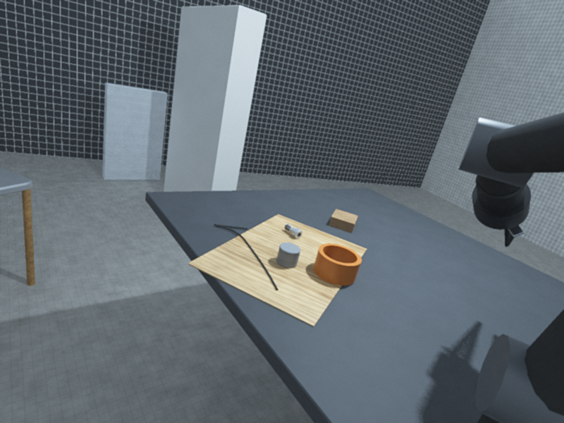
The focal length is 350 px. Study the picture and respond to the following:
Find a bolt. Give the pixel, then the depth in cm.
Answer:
(293, 231), 88.2 cm

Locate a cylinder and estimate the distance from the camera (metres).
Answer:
(288, 255), 0.730 metres

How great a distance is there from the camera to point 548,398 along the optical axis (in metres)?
0.273

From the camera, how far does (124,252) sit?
1.842 metres

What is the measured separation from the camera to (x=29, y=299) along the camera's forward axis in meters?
1.386

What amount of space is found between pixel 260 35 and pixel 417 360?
1629 mm

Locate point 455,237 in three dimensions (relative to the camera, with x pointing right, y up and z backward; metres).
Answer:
(0.586, -0.087, -1.177)

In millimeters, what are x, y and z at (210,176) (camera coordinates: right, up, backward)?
(-394, 192, -1922)

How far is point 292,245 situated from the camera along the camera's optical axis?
29.92 inches

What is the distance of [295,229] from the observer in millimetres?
884

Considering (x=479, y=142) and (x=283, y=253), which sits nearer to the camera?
(x=479, y=142)

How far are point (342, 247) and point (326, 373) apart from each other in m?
0.332

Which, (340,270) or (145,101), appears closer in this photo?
(340,270)

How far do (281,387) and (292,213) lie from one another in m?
0.658

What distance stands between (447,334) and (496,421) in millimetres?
353

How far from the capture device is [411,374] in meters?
0.531

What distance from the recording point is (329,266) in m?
0.714

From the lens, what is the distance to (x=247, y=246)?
795 millimetres

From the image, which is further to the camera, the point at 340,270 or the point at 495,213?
the point at 340,270
